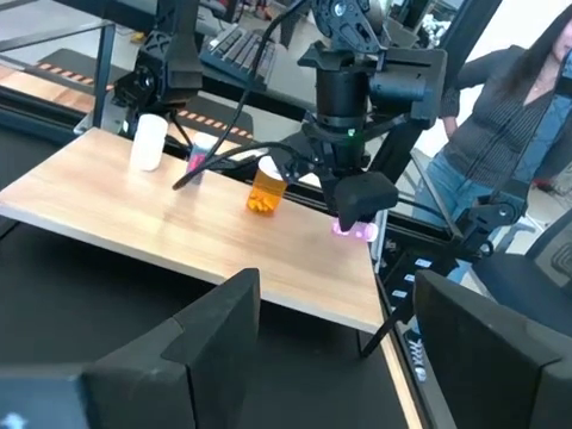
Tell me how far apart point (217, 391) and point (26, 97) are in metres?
0.643

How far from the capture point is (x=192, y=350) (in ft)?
0.205

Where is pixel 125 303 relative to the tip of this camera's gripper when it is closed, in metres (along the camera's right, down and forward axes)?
(-0.164, 0.063, 0.255)

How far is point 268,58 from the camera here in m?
1.033

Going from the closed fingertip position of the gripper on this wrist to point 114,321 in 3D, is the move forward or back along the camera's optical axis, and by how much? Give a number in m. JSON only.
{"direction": "forward", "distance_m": 0.236}

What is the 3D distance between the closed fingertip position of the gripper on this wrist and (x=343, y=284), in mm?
339

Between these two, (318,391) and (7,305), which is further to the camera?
(318,391)

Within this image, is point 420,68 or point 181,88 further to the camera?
point 181,88

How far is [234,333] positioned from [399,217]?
65.1 cm

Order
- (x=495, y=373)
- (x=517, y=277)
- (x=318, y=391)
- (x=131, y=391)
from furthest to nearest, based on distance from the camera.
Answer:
(x=517, y=277) → (x=318, y=391) → (x=495, y=373) → (x=131, y=391)

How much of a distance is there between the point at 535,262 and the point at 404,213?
1.505 meters

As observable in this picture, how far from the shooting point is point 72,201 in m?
0.376

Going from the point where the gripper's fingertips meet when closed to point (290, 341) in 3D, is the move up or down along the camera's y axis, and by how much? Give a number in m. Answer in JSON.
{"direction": "down", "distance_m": 0.112}

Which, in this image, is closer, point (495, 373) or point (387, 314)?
point (495, 373)

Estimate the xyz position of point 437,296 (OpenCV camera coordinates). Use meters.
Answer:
(0.035, 0.019, 0.088)

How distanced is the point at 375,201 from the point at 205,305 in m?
0.340

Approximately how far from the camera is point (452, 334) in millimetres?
82

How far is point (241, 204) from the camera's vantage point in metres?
0.489

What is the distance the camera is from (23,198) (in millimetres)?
355

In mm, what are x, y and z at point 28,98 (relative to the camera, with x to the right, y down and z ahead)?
(-368, -166, 565)

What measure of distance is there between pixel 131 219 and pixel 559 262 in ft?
6.420

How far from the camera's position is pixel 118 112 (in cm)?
53.8

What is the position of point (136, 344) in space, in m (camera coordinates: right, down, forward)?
(-0.025, 0.022, 0.065)

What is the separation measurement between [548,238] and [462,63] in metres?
1.673

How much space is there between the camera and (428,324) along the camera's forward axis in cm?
9.3

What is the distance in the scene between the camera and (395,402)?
38.9 cm

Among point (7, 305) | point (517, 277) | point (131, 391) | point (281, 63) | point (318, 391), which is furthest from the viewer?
point (517, 277)
